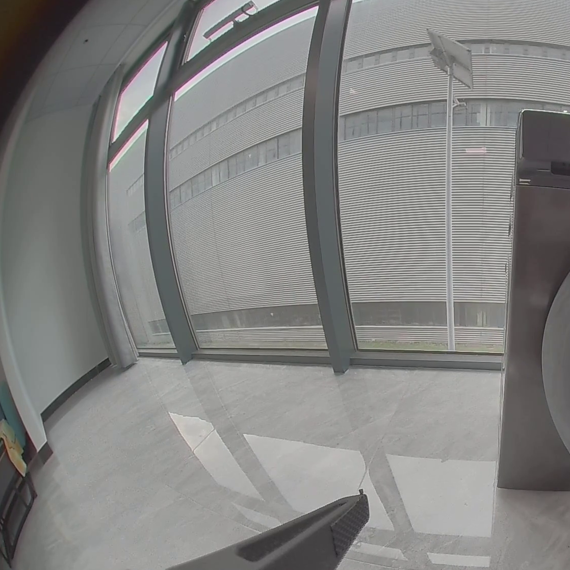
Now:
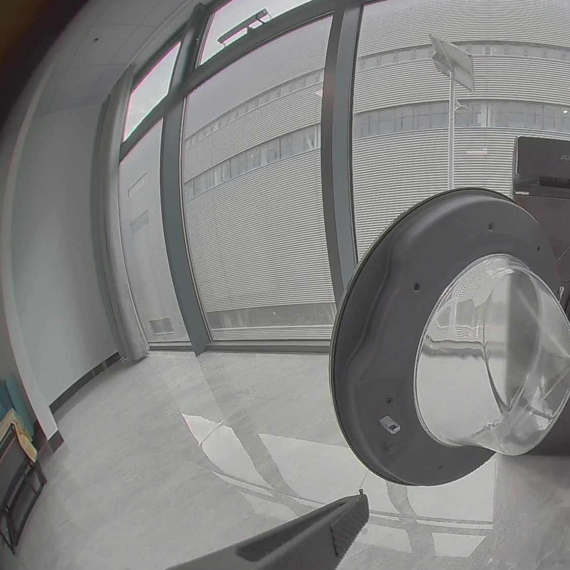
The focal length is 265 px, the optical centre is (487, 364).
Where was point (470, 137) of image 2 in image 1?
[469, 135]
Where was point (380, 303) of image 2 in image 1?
moved
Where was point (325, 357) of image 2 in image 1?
[309, 370]
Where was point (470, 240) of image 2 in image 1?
moved
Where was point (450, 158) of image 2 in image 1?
[448, 157]
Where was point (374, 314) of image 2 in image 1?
moved
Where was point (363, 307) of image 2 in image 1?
moved
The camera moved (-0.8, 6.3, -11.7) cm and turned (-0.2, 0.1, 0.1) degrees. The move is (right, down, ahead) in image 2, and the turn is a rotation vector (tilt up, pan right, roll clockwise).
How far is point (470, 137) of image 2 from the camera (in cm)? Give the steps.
In image 1: (469, 135)
Lens distortion: too large to triangulate
Depth ≈ 96.5 cm
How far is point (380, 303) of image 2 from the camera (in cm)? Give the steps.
In image 1: it moved, so can't triangulate
Depth ≈ 23.6 cm
